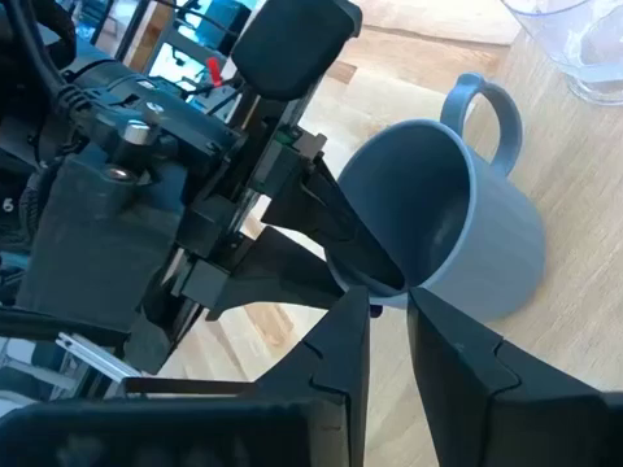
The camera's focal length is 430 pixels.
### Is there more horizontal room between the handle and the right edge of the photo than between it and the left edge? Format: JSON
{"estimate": "no"}

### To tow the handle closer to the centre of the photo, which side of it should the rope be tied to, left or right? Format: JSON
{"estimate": "left"}

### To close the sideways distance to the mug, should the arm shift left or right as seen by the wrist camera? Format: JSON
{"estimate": "right"}

